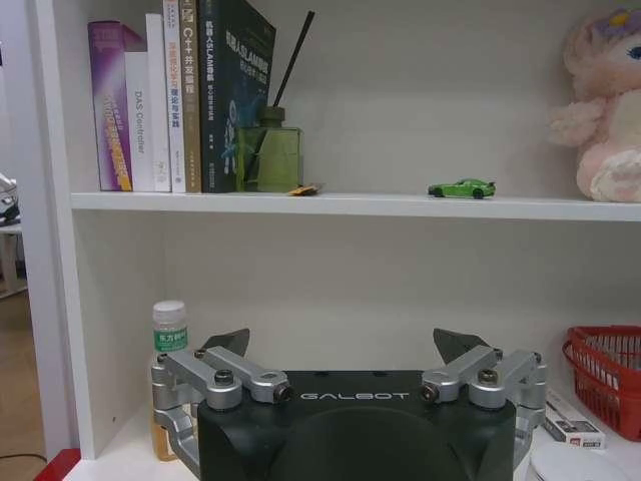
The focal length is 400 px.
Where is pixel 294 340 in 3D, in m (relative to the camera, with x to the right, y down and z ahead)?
(-0.050, 0.173, 0.731)

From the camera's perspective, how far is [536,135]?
25.81 inches

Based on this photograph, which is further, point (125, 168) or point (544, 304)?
point (544, 304)

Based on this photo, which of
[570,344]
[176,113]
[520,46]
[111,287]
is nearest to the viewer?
[176,113]

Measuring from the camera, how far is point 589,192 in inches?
19.66

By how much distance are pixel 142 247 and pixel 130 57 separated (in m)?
0.282

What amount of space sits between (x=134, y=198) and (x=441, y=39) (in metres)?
0.525

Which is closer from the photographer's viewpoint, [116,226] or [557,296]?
[116,226]

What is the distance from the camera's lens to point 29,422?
1.796 meters

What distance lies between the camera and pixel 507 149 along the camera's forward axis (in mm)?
661

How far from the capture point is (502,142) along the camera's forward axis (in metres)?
0.659

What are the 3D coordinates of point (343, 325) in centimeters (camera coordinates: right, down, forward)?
(3.8, 14.4, 72.3)

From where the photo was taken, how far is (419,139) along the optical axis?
0.662 meters

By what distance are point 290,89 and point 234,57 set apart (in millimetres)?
148

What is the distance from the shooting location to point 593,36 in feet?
1.896

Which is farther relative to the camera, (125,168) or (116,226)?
(116,226)

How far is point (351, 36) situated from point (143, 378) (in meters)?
0.651

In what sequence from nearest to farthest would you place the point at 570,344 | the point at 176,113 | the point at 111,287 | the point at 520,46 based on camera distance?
the point at 176,113
the point at 111,287
the point at 520,46
the point at 570,344

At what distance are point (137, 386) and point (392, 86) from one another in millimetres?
635

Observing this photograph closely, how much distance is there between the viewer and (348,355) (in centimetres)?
73.3

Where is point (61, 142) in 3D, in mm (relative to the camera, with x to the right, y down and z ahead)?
(-293, -117, 442)

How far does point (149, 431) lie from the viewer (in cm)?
57.1

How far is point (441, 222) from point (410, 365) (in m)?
0.270
